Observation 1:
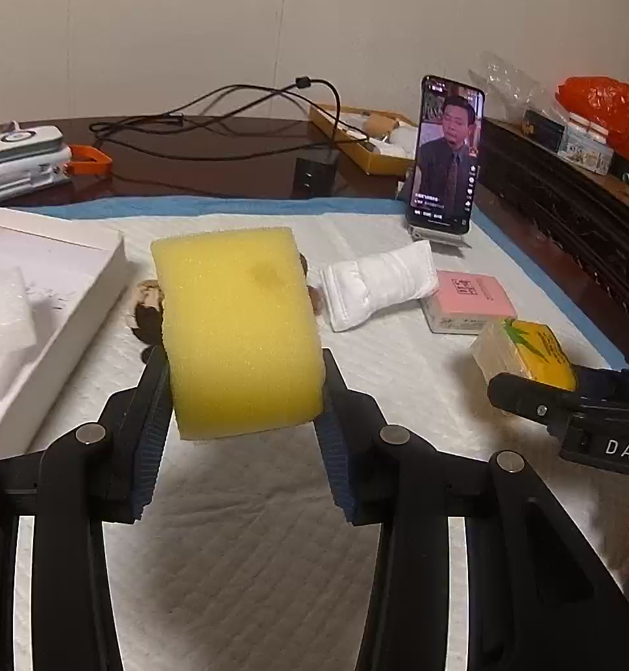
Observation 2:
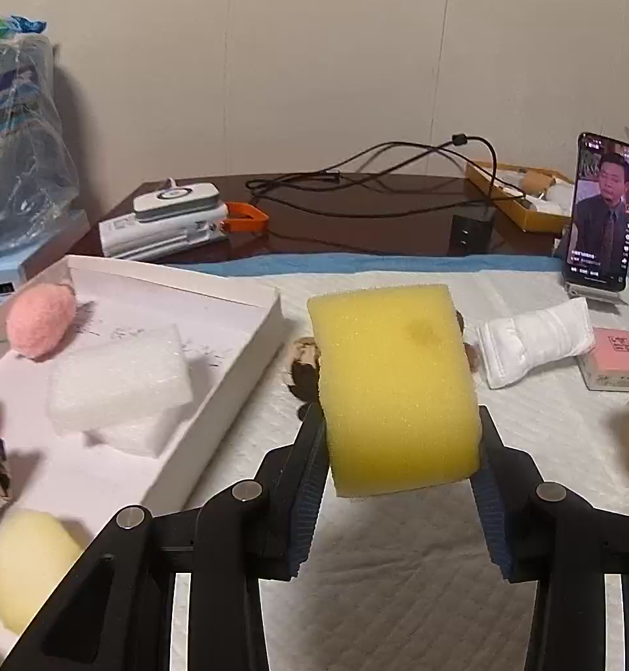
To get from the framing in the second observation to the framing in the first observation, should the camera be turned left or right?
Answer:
Right.
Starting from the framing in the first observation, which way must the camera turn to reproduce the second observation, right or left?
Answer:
Left.
